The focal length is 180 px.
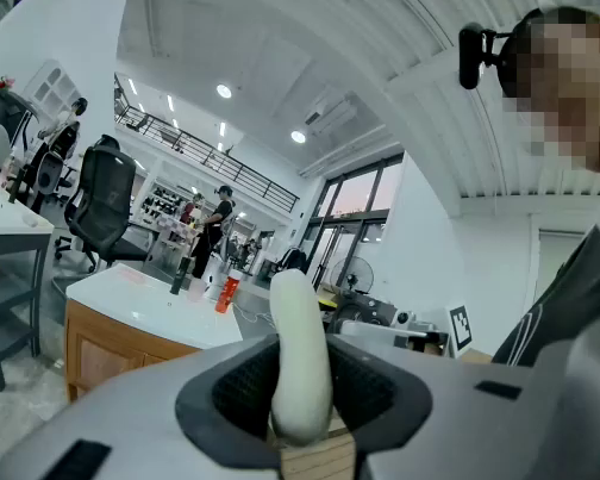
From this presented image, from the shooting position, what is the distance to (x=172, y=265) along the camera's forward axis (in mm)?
2987

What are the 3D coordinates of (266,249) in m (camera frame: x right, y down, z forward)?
(-1.352, 0.379, 7.072)

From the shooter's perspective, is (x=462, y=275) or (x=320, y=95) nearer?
(x=462, y=275)

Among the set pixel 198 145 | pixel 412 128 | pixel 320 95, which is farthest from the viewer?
pixel 198 145

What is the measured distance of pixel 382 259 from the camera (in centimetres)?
310.9

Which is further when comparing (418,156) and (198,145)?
(198,145)

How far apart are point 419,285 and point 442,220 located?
42.34 inches

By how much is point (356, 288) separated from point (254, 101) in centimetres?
657.9

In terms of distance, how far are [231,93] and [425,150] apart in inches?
246.04

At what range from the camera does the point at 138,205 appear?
4883mm

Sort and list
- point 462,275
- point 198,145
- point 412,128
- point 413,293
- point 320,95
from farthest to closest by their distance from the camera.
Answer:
1. point 198,145
2. point 320,95
3. point 413,293
4. point 462,275
5. point 412,128

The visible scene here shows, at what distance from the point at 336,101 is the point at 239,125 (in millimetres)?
4028

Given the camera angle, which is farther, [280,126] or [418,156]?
[280,126]

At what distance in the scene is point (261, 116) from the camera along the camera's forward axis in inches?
226.28

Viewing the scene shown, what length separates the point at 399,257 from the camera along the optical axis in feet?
9.281

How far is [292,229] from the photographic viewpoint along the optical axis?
22.793ft

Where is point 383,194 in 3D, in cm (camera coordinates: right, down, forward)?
(209.5, -114.1, 420.1)

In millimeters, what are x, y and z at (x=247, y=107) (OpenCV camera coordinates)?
(-1893, -4766, 5515)

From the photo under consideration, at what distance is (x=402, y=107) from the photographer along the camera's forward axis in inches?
52.24

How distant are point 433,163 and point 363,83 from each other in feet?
3.890

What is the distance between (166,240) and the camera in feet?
7.682

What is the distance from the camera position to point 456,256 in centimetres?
201.4

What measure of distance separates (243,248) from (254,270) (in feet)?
3.269
